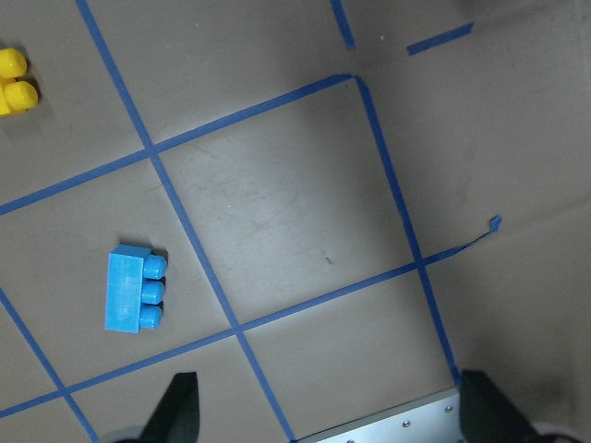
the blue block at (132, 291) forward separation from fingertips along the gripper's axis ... 11 in
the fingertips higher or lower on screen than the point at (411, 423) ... higher
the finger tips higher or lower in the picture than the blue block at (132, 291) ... lower
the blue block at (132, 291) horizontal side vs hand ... left
